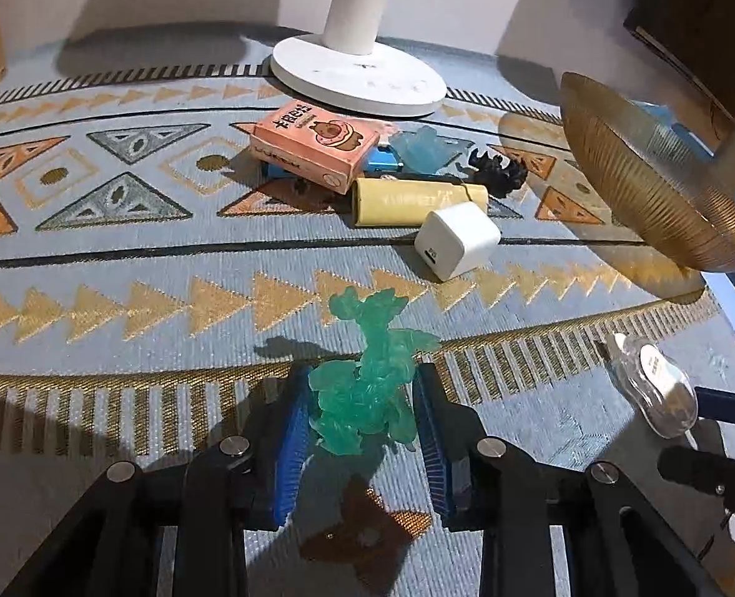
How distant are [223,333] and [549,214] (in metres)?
0.229

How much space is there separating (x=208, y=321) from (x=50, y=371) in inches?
2.73

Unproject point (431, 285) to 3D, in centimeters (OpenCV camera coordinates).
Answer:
(3.0, -0.6, 18.0)

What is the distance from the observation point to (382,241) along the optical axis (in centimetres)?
18.8

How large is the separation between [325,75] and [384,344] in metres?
0.235

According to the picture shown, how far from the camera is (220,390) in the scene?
12.5cm

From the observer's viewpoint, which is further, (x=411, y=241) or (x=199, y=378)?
(x=411, y=241)

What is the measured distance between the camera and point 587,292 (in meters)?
0.211

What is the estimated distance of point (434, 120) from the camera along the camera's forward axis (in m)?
0.289

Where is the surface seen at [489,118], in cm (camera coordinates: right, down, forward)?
(11.8, -17.1, 32.6)

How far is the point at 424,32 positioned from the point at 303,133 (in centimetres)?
31.0

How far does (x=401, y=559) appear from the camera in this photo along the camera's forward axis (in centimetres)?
10.6

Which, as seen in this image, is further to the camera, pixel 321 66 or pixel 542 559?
pixel 321 66

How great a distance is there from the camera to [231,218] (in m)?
0.173

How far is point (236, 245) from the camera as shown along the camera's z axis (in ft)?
0.539

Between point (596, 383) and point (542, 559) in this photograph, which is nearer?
point (542, 559)

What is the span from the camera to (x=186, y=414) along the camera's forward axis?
0.383ft
